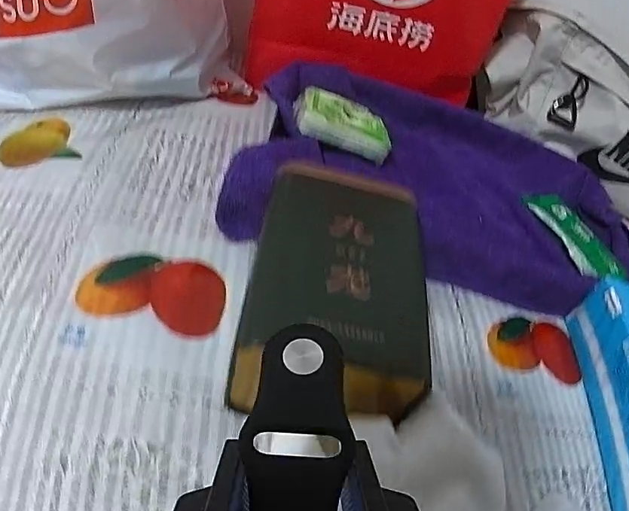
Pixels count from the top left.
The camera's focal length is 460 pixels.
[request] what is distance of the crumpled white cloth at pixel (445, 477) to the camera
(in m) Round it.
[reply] ~0.17 m
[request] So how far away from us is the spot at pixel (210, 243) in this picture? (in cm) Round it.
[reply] ~28 cm
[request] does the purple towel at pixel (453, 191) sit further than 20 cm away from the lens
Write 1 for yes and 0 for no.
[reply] 1
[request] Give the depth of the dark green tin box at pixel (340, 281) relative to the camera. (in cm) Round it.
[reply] ~19 cm
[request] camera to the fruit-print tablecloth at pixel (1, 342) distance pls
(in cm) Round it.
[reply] ~20 cm
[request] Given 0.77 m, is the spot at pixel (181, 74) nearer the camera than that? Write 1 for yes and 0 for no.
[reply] 1
